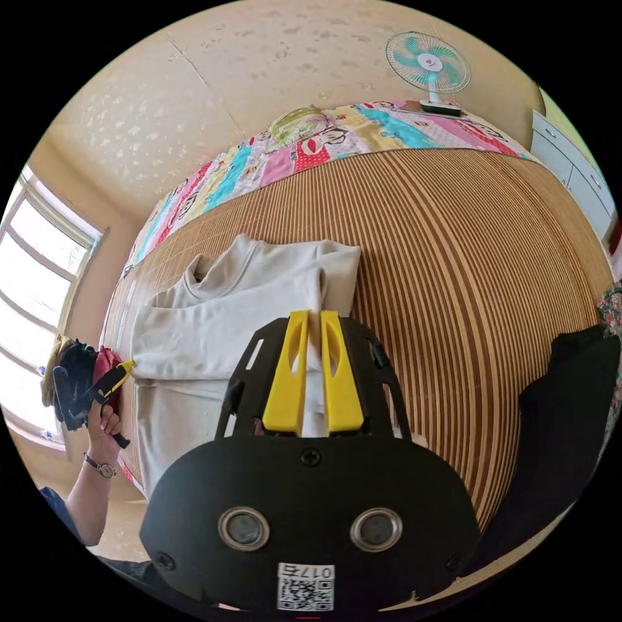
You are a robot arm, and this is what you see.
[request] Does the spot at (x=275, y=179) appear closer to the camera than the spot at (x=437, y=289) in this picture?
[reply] No
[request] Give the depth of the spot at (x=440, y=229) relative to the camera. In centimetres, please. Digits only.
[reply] 20.6
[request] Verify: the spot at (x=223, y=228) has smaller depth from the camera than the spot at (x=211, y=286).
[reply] No
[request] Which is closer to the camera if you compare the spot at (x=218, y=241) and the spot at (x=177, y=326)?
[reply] spot at (x=177, y=326)
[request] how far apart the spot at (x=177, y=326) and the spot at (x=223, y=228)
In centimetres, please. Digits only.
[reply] 26.5
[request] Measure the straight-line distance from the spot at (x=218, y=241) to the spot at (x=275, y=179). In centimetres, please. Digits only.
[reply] 24.2
